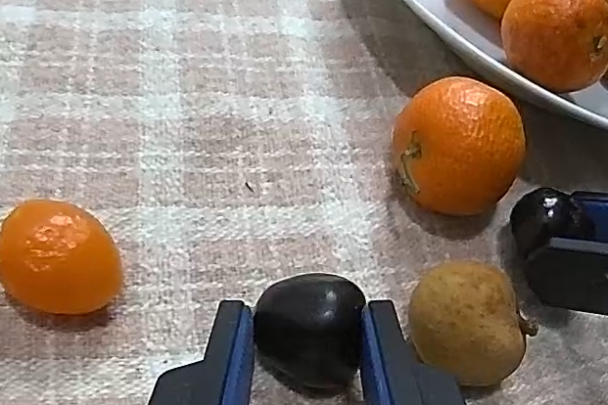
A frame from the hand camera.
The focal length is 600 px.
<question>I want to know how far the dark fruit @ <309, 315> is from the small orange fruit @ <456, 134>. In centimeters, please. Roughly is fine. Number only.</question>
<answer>6</answer>
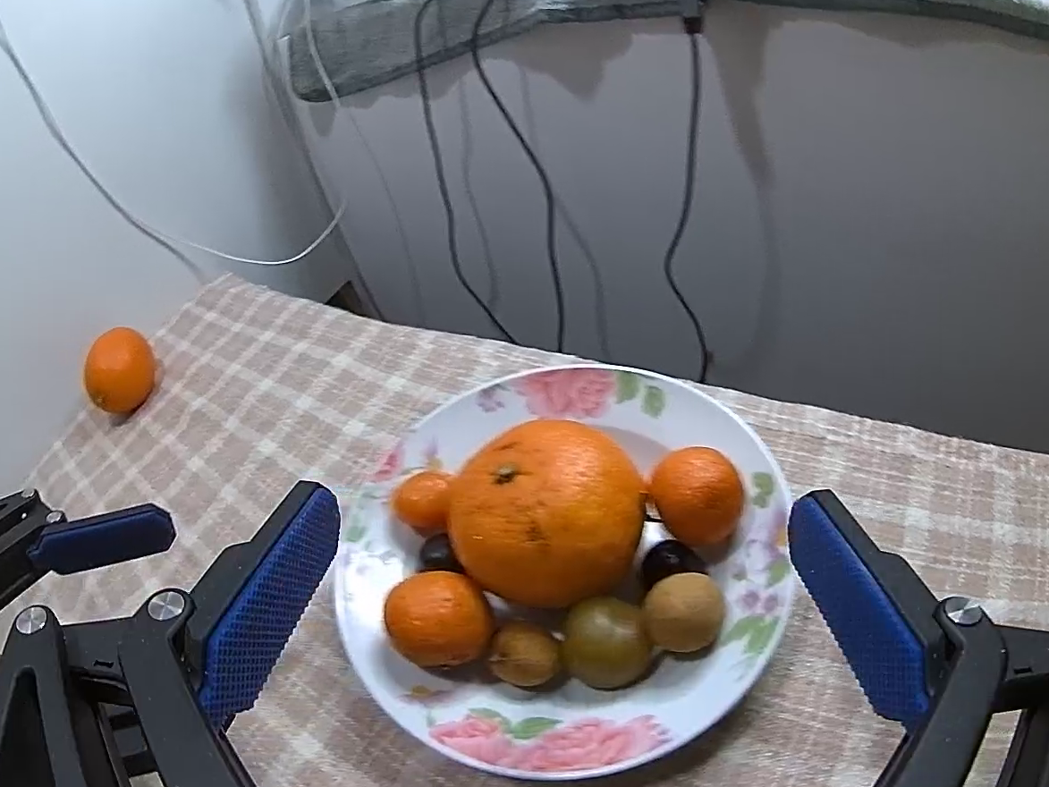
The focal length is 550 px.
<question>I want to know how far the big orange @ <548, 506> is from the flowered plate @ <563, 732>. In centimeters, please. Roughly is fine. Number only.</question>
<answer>8</answer>
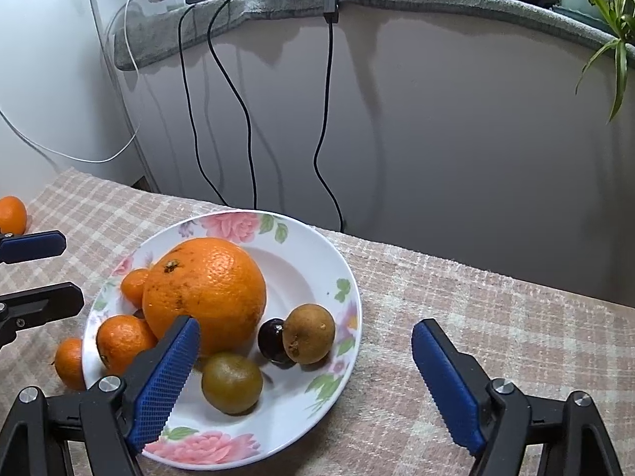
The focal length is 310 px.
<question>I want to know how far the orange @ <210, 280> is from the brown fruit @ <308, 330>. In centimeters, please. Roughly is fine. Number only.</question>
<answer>5</answer>
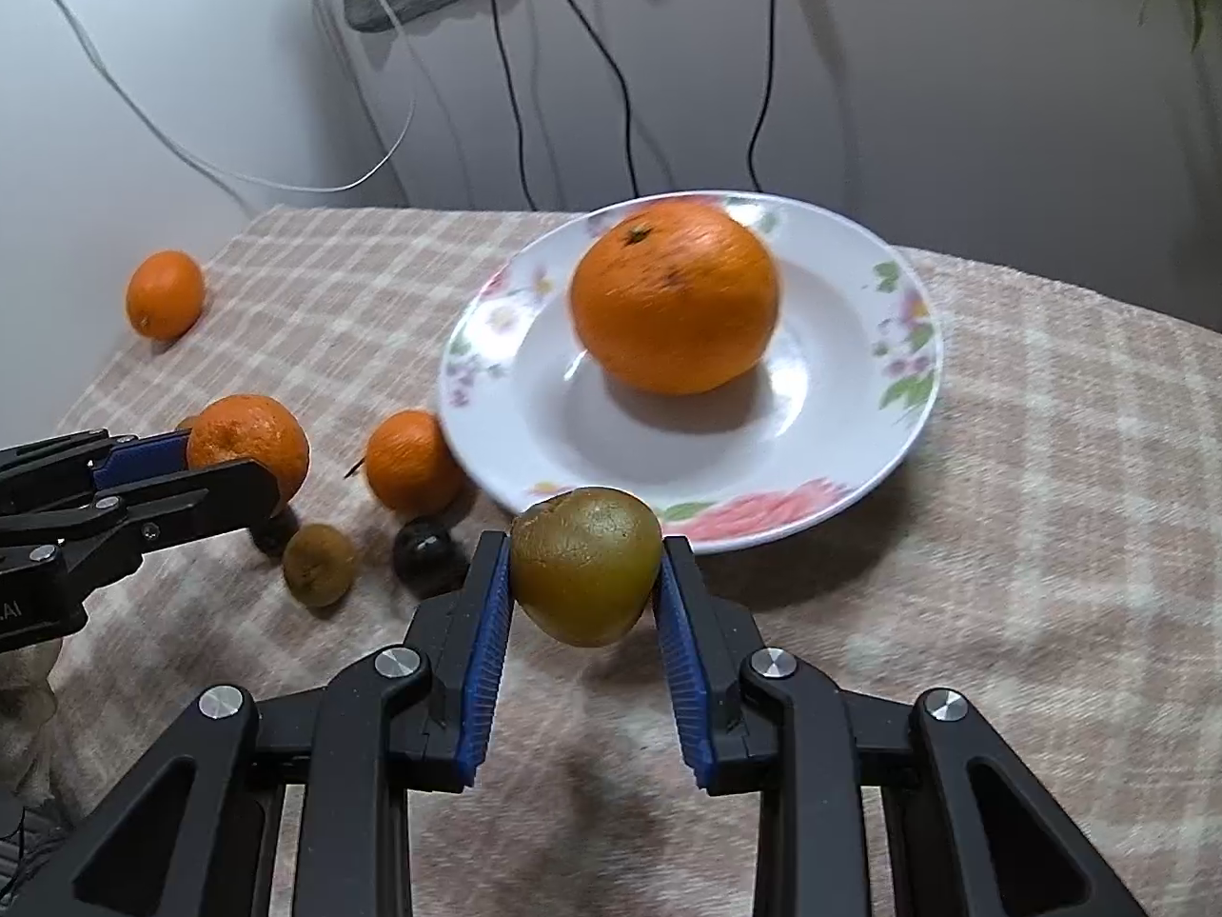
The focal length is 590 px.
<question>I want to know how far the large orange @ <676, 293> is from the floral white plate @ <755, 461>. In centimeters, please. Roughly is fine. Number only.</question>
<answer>6</answer>
